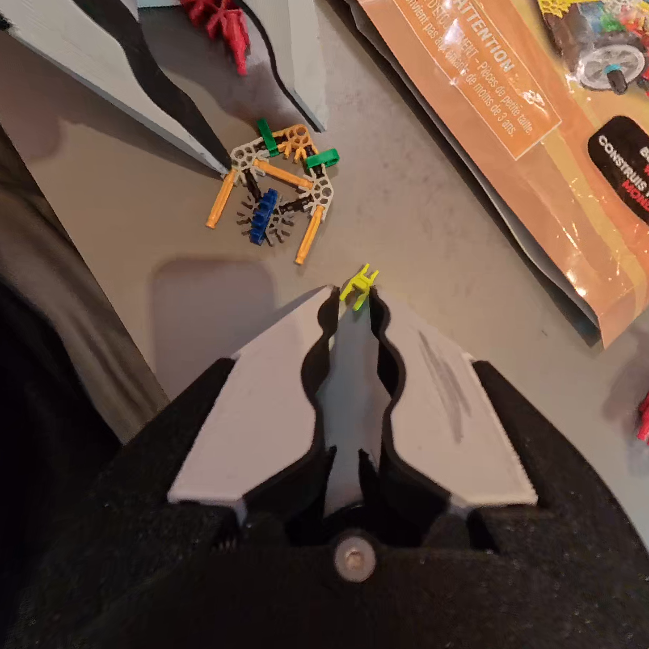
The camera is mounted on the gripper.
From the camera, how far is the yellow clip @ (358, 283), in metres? about 0.150m
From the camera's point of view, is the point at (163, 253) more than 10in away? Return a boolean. false
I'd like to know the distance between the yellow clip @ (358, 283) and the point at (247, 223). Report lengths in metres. about 0.053m
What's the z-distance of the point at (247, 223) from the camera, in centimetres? about 15.6cm
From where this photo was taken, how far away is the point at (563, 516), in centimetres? about 5.7cm
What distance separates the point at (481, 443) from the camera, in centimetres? about 7.0cm
